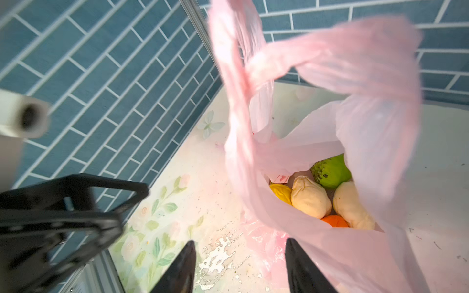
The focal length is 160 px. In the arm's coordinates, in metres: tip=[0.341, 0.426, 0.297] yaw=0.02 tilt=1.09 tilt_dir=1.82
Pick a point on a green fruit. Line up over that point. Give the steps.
Green fruit: at (329, 170)
Spot straight below the gripper: (296, 259)
Offset right in the picture ≈ 0.093 m
Offset up in the picture ≈ 0.129 m
Picture right, in the arm's axes = (cos(yaw), sin(yaw)) = (cos(0.02), sin(0.02)) = (1.000, 0.020)
Picture up, in the arm's axes = (-sin(yaw), cos(yaw)) = (-0.020, 1.000)
Move = offset right * picture right + offset up * picture up = 0.093 * (1.000, 0.020) + 0.129 * (-0.020, 1.000) = (0.090, 0.131) m
New position = tip + move = (0.341, 0.426) + (0.090, 0.131) = (0.431, 0.557) m
Length of the move = sqrt(0.090^2 + 0.131^2) = 0.159 m
Lined up to begin with (within 0.02 m)? 0.159 >= 0.02, so no
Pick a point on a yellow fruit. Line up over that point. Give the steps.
Yellow fruit: at (281, 189)
Spot straight below the gripper: (296, 259)
Offset right in the picture ≈ -0.002 m
Offset up in the picture ≈ 0.109 m
Picture right, in the arm's axes = (cos(yaw), sin(yaw)) = (cos(0.02), sin(0.02)) = (1.000, 0.020)
Picture up, in the arm's axes = (-sin(yaw), cos(yaw)) = (-0.020, 1.000)
Move = offset right * picture right + offset up * picture up = -0.002 * (1.000, 0.020) + 0.109 * (-0.020, 1.000) = (-0.004, 0.109) m
New position = tip + move = (0.341, 0.426) + (-0.004, 0.109) = (0.337, 0.535) m
Length of the move = sqrt((-0.004)^2 + 0.109^2) = 0.109 m
Lined up to begin with (within 0.02 m)? 0.109 >= 0.02, so no
